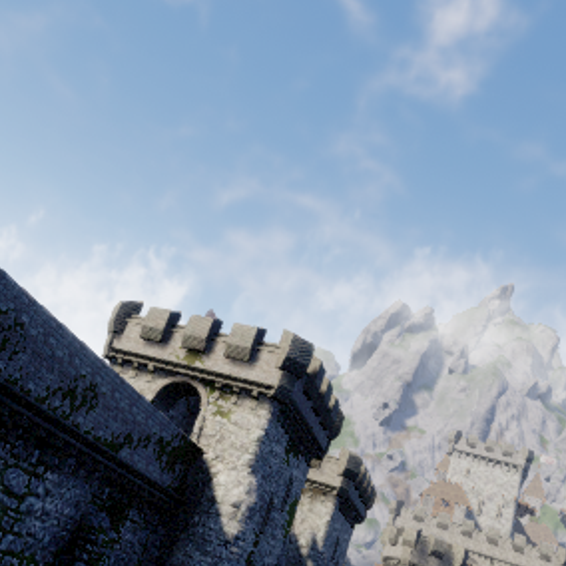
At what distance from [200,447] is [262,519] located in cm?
532

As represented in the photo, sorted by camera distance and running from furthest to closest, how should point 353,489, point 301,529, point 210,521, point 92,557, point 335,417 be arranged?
point 353,489 > point 301,529 > point 335,417 > point 210,521 > point 92,557

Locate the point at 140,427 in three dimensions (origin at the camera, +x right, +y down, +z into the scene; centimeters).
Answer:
(-566, 576, 2413)

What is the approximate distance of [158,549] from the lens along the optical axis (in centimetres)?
2811

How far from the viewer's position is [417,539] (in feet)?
216

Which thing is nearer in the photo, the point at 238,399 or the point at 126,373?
the point at 238,399

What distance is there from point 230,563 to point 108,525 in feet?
23.0

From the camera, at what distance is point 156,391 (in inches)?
1273

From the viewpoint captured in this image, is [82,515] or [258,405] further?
[258,405]

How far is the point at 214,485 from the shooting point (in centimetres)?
2897

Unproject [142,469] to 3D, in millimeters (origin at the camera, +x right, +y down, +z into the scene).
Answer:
(-5739, 7614, 24727)

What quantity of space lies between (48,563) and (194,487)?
957cm

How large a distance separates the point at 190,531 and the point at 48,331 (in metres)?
14.2

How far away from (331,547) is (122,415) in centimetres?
3098

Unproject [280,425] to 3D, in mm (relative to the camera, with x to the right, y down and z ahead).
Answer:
(-306, 7301, 31820)

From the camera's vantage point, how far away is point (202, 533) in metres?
27.6

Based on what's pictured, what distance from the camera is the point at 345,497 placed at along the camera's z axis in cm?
4724

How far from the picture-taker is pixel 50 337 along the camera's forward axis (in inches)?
726

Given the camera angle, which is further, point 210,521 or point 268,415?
point 268,415

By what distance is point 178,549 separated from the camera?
90.7 feet

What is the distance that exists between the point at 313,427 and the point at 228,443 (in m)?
7.25

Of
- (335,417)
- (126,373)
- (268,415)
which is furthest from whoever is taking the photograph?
(335,417)

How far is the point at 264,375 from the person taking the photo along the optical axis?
102 feet
